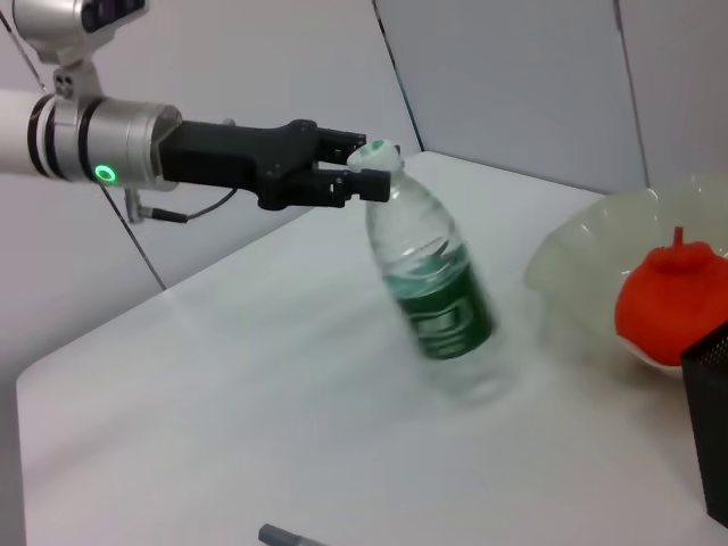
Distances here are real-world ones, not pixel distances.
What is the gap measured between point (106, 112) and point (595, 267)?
0.368 metres

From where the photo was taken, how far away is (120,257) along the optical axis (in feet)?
2.776

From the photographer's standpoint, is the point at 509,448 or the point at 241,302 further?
the point at 241,302

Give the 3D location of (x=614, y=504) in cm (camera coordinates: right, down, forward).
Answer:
(13.5, 12.8, 38.7)

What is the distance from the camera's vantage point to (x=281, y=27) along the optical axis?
0.840 meters

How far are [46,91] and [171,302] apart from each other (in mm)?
269

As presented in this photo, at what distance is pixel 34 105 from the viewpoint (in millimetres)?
425

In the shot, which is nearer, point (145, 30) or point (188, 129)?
point (188, 129)

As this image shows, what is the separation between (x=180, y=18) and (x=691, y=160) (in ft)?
1.837

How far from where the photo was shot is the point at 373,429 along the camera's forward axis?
0.509 metres

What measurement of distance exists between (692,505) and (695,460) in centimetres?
3.2

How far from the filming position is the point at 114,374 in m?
0.720

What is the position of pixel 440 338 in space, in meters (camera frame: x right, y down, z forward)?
(0.047, 0.043, 0.466)

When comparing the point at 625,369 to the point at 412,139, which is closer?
the point at 625,369

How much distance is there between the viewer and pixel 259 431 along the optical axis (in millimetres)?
553

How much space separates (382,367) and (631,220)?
9.17 inches

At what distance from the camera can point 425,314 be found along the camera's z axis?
45.6 cm

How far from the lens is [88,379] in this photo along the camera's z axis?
73.1cm

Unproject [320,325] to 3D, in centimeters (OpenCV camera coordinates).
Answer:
(-5.0, 4.9, 66.0)

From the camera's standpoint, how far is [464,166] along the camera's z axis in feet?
2.864

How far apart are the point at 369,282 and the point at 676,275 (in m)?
0.326

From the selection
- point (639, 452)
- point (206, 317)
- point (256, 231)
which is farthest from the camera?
point (256, 231)

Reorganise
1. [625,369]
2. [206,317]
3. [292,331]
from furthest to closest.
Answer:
[206,317], [292,331], [625,369]
